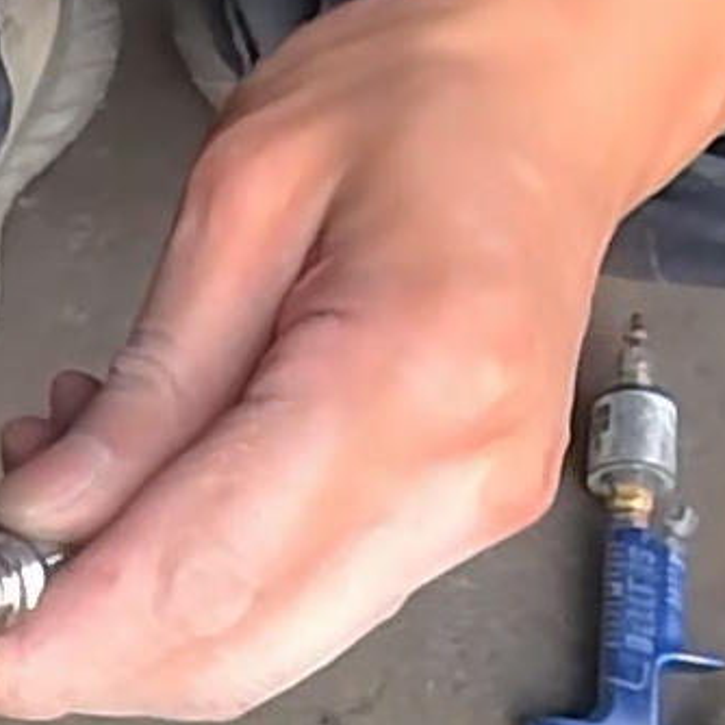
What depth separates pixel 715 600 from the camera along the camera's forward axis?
58.2 centimetres

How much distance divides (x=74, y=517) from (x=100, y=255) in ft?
1.79

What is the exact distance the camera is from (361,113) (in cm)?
18.5

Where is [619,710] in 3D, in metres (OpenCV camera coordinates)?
(0.103, 0.139, 0.525)

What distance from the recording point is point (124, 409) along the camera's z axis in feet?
0.60

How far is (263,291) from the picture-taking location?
0.19 m

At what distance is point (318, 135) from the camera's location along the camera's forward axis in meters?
0.18

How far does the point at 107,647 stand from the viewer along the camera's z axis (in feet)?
0.54

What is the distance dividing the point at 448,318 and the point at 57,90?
54.4 centimetres

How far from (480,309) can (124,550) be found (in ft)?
0.18

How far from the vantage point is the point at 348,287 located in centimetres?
17.1

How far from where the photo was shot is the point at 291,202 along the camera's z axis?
18.5 cm

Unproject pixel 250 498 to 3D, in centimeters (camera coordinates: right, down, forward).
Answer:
(-1.4, 1.7, 16.5)

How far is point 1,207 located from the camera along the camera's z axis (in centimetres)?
67.3

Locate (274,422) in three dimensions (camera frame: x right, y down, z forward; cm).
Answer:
(-1.1, 0.8, 16.6)
